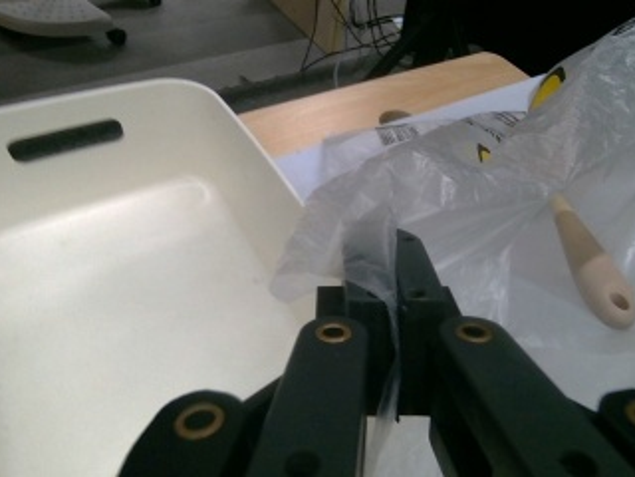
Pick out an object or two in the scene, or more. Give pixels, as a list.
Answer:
- pale wooden handle (594, 267)

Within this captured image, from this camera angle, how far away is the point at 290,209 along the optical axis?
26.0 centimetres

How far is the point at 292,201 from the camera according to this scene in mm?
253

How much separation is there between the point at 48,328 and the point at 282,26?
1.765 m

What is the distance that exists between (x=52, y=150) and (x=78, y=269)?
0.084 m

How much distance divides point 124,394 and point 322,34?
164.0cm

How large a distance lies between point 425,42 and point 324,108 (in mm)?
1146

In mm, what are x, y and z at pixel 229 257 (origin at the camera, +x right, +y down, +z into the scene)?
(-67, 14, 329)

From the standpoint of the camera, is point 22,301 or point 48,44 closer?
point 22,301

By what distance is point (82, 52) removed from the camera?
1.512 metres

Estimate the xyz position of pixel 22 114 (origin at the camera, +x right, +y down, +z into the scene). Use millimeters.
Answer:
(-185, -78, 274)

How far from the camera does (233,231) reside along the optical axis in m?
0.343

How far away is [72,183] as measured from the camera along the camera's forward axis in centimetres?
32.2

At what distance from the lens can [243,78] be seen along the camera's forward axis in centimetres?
152.8

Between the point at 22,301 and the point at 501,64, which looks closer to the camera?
the point at 22,301

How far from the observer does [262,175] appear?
0.280m

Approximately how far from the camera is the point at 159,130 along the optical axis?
12.82 inches

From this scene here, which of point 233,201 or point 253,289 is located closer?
point 253,289
